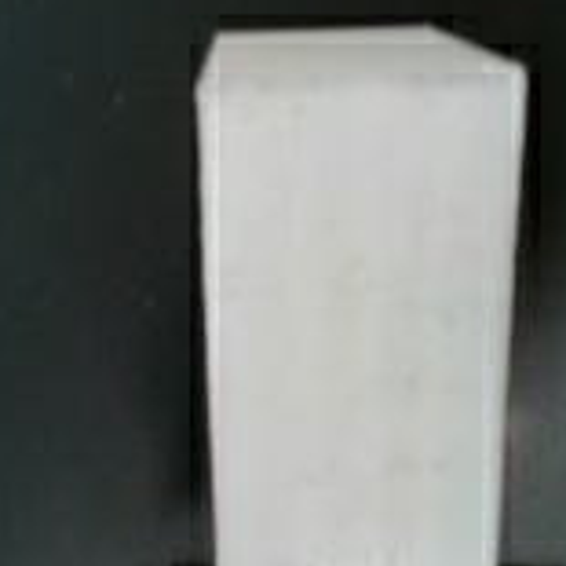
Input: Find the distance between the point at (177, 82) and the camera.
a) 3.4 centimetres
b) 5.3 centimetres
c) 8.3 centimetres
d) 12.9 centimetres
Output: c
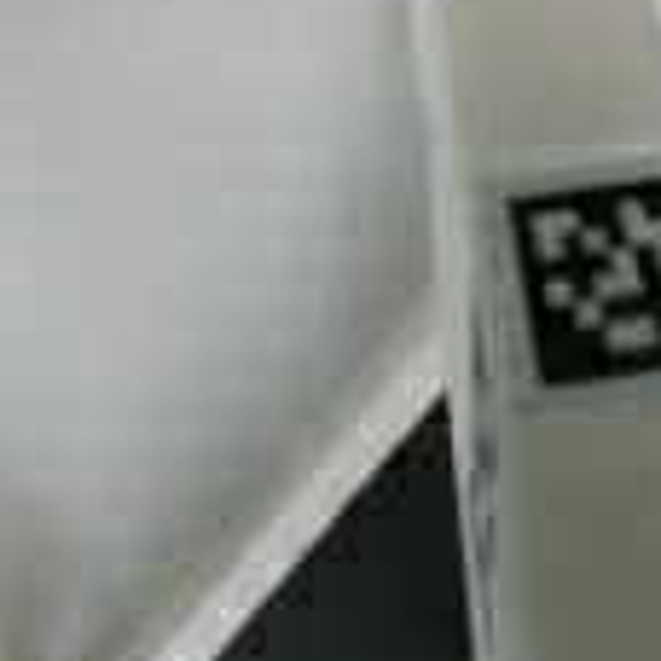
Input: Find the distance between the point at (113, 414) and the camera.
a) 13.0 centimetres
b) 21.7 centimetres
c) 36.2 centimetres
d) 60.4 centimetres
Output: b
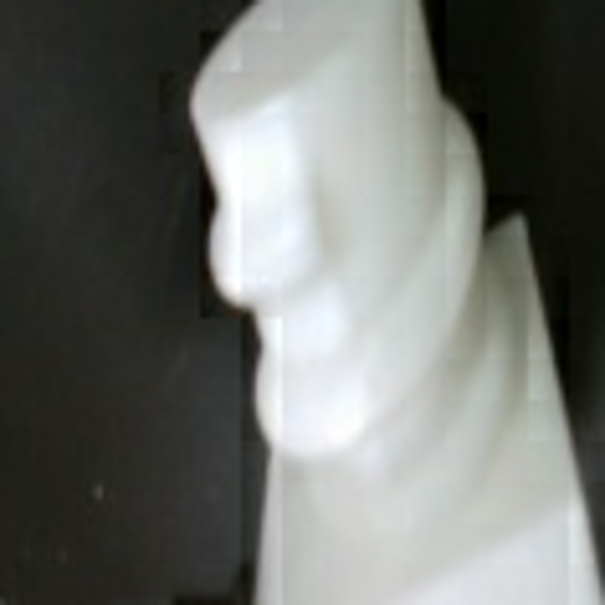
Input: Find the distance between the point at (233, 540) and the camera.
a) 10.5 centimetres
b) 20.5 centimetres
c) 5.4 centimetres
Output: a
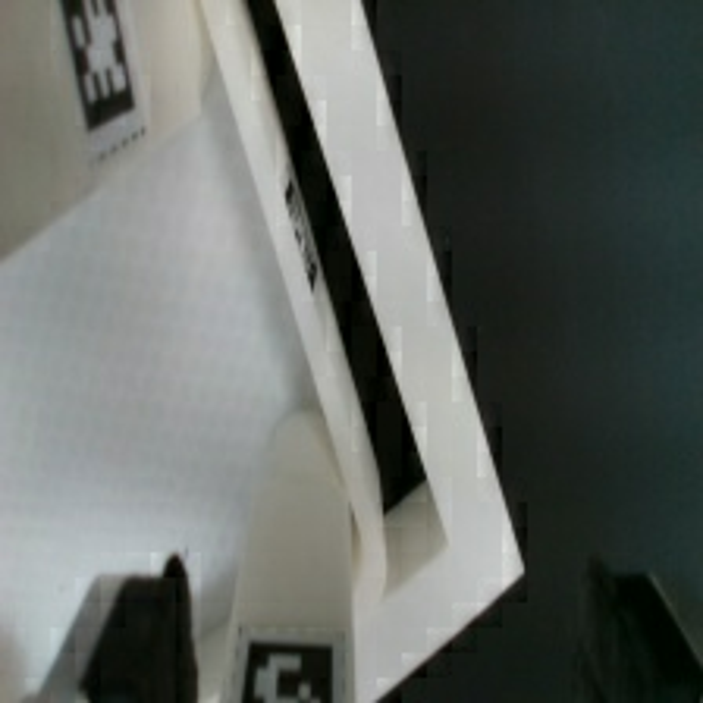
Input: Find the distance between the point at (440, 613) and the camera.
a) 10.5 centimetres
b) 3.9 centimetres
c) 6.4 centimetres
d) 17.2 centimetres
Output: d
